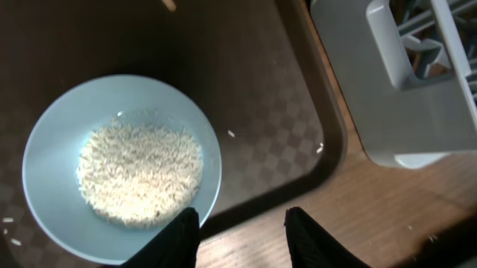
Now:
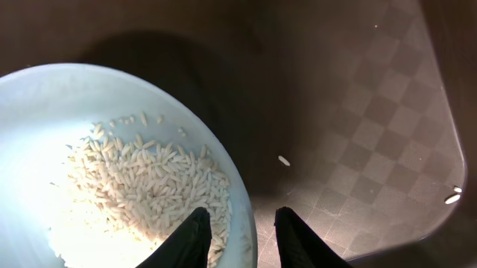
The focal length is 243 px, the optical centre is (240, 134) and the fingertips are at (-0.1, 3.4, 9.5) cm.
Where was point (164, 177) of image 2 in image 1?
[161, 146]
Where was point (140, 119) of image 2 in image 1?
[144, 112]
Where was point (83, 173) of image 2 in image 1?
[106, 147]
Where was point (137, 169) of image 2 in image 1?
[144, 141]
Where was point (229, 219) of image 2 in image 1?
[202, 170]
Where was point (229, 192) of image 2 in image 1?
[201, 153]
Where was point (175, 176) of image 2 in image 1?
[167, 145]
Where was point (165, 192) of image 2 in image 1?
[162, 154]
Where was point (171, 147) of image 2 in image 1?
[164, 128]
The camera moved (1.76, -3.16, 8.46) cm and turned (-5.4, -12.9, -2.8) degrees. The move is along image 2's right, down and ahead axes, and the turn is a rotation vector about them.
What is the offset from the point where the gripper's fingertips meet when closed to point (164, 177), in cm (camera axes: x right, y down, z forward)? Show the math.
Same point in image 1: (161, 146)
Lens distortion: small
Corrected for the turn = (161, 146) rotated by (5.4, 12.9, 2.8) degrees = (218, 121)
Shift in y = 121 − 177 = -56 px
Pixels from centre = 121 − 134 = -13 px
Depth = (focal length × move down − pixels from centre × move ahead) / shift = (243 × (-3.16) − (-13) × 8.46) / (-56) = (-767.88 − (-109.98)) / (-56) = -657.9 / (-56) = 11.7 cm
Right of the camera = (x − centre x) × depth / focal length = (164 − 240) × 11.7 / 243 = -3.7 cm
Down from the camera = (y − centre y) × depth / focal length = (177 − 134) × 11.7 / 243 = 2.1 cm
From the fingertips = (right, down, depth) − fingertips = (-3.7, 2.1, 11.7) − (-0.1, 3.4, 9.5) = (-3.6, -1.3, 2.2) cm
If I closed now, would that point be between the fingertips? no
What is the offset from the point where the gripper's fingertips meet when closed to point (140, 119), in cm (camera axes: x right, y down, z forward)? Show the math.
Same point in image 1: (144, 112)
Lens distortion: small
Corrected for the turn = (144, 112) rotated by (5.4, 12.9, 2.8) degrees = (204, 87)
Shift in x = 204 − 140 = 64 px
Pixels from centre = 204 − 240 = -36 px
Depth = (focal length × move right − pixels from centre × move ahead) / shift = (243 × 1.76 − (-36) × 8.46) / 64 = (427.68 − (-304.56)) / 64 = 732.24 / 64 = 11.4 cm
Right of the camera = (x − centre x) × depth / focal length = (140 − 240) × 11.4 / 243 = -4.7 cm
Down from the camera = (y − centre y) × depth / focal length = (119 − 134) × 11.4 / 243 = -0.7 cm
From the fingertips = (right, down, depth) − fingertips = (-4.7, -0.7, 11.4) − (-0.1, 3.4, 9.5) = (-4.6, -4.1, 1.9) cm
If I closed now, would that point be between the fingertips? no
